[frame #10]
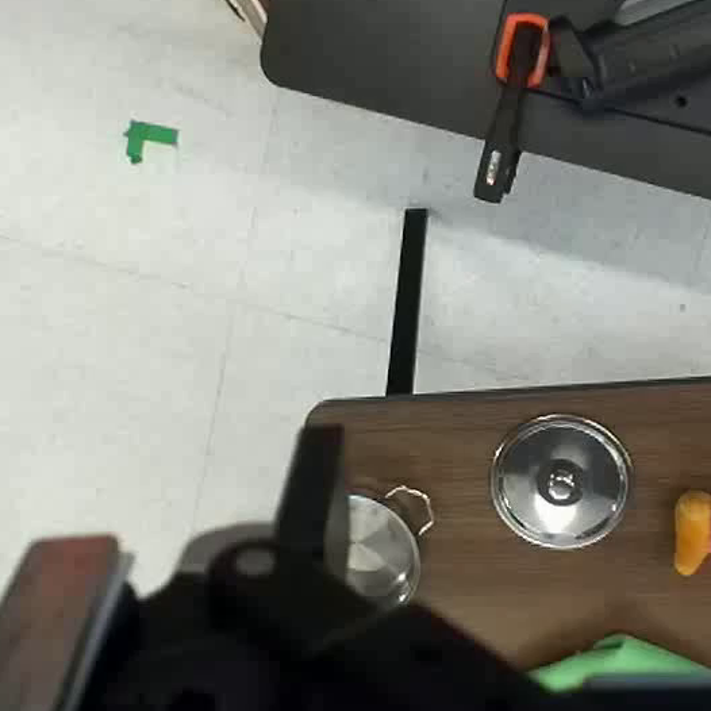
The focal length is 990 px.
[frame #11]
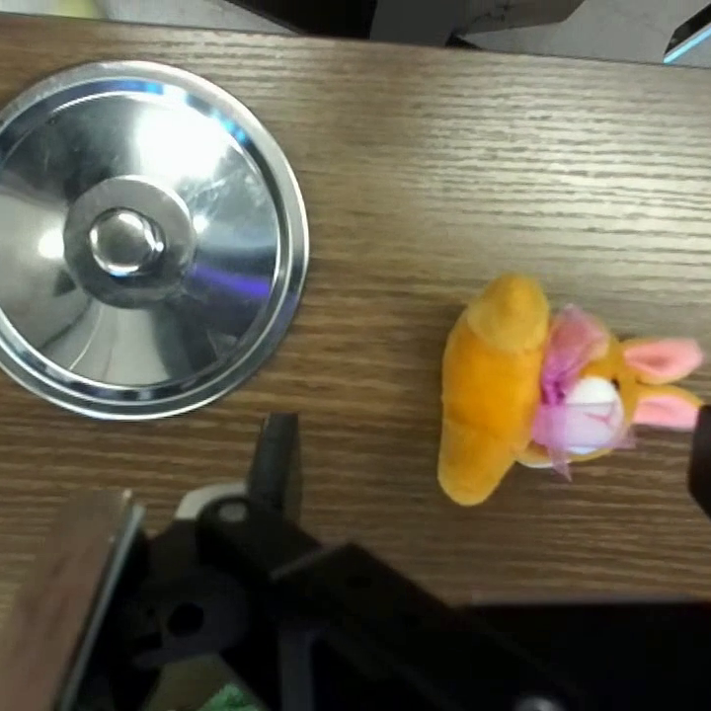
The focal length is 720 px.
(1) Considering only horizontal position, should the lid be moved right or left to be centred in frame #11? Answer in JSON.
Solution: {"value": "right"}
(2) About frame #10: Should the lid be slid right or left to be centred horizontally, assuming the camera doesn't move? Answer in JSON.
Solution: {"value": "left"}
